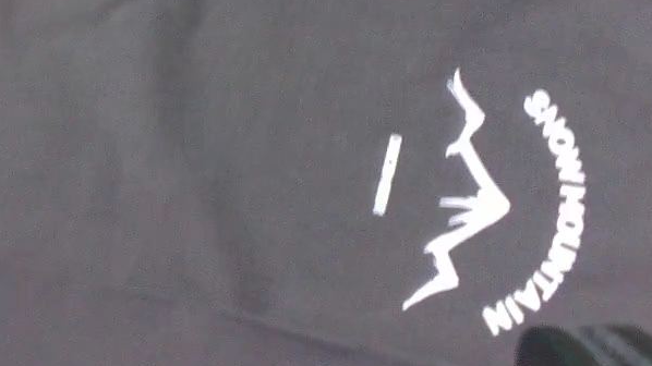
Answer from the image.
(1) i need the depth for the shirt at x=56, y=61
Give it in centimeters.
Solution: 36.6 centimeters.
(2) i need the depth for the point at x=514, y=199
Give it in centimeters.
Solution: 38.0 centimeters.
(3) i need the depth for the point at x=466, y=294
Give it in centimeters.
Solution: 37.1 centimeters.
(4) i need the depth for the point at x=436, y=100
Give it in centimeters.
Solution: 38.3 centimeters.
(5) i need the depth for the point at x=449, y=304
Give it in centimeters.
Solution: 36.9 centimeters.
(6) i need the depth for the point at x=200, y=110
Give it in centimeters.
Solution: 37.0 centimeters.
